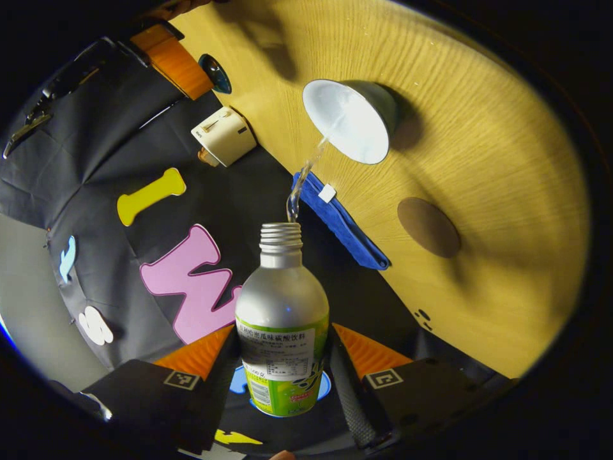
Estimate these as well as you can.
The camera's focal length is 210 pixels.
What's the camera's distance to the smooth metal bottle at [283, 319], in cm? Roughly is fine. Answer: Somewhere near 10 cm.
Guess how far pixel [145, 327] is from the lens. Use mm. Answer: 457 mm from the camera.
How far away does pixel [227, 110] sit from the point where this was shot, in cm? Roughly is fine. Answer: It's roughly 51 cm from the lens.
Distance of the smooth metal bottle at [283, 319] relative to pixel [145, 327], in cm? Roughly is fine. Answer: It comes to 72 cm.
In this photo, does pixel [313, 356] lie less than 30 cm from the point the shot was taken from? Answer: yes
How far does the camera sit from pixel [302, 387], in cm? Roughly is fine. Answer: Pixel [302, 387] sits about 10 cm away.
